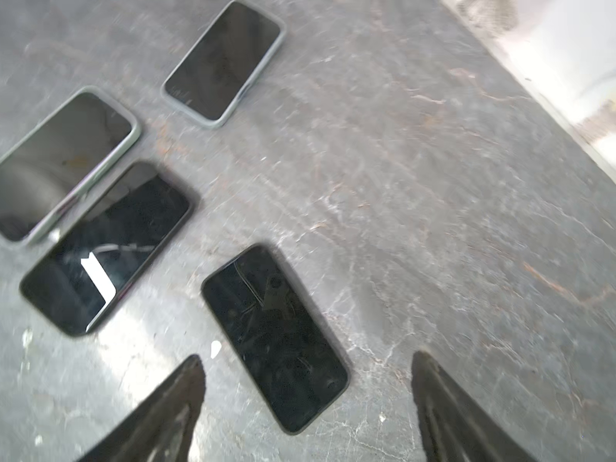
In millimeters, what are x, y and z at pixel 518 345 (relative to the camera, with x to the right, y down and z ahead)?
(216, 110, 275)

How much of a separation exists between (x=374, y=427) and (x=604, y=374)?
0.830 ft

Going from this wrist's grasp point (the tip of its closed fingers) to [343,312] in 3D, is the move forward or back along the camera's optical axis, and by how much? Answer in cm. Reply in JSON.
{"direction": "forward", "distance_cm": 16.5}

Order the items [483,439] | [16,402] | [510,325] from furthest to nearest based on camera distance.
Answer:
[510,325] > [16,402] > [483,439]

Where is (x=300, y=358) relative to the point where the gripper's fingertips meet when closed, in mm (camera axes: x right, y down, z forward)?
(-5, 61, 146)

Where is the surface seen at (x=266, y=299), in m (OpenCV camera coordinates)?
(-0.039, 0.060, 0.249)

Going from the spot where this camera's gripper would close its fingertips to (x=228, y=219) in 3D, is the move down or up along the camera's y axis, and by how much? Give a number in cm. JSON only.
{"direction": "up", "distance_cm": 5.8}

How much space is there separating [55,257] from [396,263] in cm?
32.1

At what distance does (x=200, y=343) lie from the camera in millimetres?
241

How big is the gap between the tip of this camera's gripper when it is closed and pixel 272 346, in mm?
158

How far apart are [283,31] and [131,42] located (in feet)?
0.57

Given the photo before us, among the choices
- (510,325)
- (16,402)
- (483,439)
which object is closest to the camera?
(483,439)

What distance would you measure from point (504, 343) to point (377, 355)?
13.6 cm

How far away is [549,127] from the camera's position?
1.099 feet

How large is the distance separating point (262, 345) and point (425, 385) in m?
0.18

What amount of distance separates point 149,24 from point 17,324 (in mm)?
316

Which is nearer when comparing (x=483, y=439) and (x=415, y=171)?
(x=483, y=439)

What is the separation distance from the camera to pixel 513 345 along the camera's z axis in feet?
0.90

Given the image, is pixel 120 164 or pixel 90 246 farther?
pixel 120 164

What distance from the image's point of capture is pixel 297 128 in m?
0.29

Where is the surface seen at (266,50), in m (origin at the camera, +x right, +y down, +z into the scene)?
(-0.047, -0.194, 0.292)

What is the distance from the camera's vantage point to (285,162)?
0.28m

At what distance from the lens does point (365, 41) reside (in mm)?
325

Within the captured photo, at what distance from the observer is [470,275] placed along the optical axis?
0.928ft

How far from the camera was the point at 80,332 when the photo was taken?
223 millimetres

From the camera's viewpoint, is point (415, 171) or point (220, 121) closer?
point (220, 121)

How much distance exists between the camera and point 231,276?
250 millimetres
